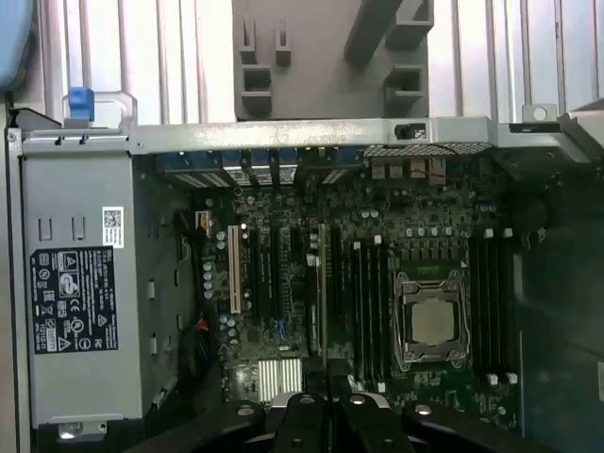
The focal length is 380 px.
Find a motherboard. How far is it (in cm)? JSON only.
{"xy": [370, 278], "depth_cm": 38.1}
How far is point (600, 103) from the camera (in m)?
0.253
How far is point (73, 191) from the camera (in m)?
0.226
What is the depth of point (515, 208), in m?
0.380
